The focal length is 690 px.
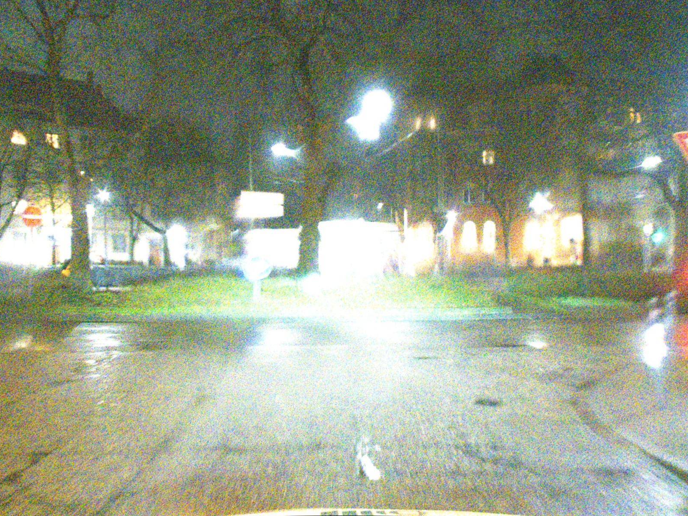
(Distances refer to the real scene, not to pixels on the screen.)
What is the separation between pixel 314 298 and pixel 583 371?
9.76m

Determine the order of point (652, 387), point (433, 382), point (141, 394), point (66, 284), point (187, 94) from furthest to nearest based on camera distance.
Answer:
point (66, 284)
point (187, 94)
point (433, 382)
point (141, 394)
point (652, 387)

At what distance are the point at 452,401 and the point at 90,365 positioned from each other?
5.42 meters

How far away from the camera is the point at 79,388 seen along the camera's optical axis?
818 centimetres

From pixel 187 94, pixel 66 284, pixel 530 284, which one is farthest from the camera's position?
pixel 530 284

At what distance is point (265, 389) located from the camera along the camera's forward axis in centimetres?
788

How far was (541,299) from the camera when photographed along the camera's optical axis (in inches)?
802

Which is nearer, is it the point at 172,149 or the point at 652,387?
the point at 652,387

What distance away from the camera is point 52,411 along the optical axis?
6.89m

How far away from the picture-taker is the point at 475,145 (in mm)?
19296

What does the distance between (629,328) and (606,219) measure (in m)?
67.7

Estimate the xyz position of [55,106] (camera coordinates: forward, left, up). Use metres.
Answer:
(19.66, 8.20, 4.09)

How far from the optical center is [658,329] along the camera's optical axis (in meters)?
6.83

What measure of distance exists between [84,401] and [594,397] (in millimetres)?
5481

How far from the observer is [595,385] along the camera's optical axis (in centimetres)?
799

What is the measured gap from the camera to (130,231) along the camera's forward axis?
6914 centimetres

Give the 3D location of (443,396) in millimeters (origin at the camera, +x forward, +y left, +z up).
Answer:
(7644, -1099, -1448)

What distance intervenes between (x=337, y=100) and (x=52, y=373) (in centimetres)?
1171

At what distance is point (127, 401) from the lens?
7318mm

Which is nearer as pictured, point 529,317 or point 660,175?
point 660,175

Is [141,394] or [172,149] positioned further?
[172,149]

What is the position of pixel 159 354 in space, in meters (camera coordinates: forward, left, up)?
(10.99, 2.92, -1.46)

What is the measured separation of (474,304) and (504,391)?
10156 millimetres
